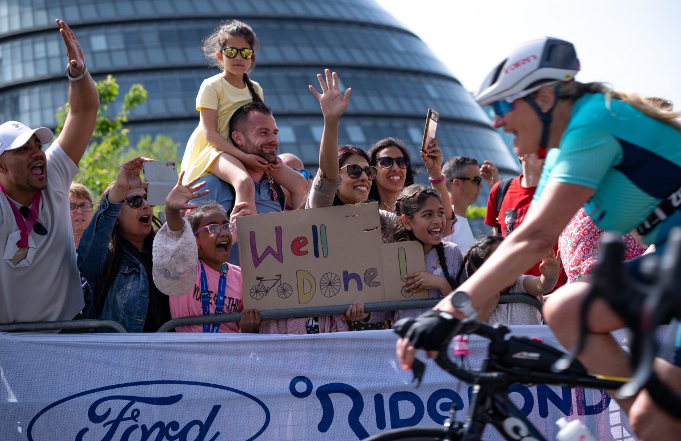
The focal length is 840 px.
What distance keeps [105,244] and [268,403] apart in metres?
1.38

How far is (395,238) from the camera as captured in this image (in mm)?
5414

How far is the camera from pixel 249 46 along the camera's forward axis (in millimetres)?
6594

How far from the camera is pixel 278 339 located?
15.8ft

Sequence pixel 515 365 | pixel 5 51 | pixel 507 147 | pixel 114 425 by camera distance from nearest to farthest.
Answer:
pixel 515 365, pixel 114 425, pixel 5 51, pixel 507 147

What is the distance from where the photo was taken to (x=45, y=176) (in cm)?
509

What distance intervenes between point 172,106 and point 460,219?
30903 mm

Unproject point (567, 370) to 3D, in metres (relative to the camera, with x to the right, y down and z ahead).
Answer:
(0.79, 0.52, 2.94)

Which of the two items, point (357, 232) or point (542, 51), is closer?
point (542, 51)

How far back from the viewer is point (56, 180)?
523 centimetres

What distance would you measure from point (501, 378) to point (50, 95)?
119ft

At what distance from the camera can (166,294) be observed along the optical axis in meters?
4.98

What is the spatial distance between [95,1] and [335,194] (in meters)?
37.5

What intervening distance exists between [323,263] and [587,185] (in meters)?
2.33

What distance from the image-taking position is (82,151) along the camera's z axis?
545cm

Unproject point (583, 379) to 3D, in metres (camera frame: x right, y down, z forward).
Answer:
(0.84, 0.55, 2.90)

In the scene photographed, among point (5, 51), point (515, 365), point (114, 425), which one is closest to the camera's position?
point (515, 365)

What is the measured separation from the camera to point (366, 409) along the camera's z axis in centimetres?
479

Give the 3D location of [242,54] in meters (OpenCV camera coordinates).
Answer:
(-0.76, -1.29, 6.55)

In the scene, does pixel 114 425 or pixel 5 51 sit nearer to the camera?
pixel 114 425

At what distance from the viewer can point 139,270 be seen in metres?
5.20

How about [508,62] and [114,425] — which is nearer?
[508,62]

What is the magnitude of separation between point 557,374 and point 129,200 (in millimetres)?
3281
